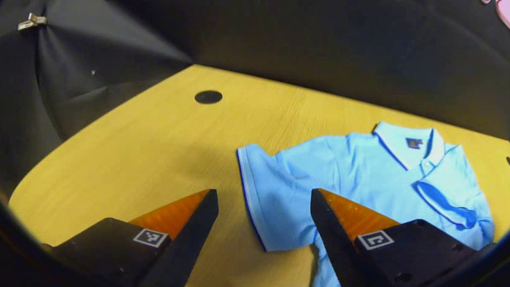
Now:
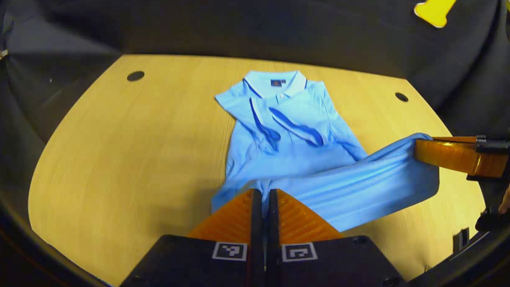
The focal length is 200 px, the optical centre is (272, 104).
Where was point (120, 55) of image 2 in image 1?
[191, 63]
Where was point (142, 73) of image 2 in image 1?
[219, 94]
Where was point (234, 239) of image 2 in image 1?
on the gripper
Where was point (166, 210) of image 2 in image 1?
out of view
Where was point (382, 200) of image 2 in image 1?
out of view
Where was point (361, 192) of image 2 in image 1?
out of view
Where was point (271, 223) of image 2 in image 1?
on the gripper
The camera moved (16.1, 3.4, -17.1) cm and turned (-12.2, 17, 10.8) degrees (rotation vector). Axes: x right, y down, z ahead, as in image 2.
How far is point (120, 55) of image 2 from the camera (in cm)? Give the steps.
Match in image 1: (191, 63)
Lens distortion: too large to triangulate
Estimated depth ~ 50.9 cm
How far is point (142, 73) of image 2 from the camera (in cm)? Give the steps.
Match in image 1: (219, 94)
Lens distortion: too large to triangulate
Estimated depth ~ 46.7 cm
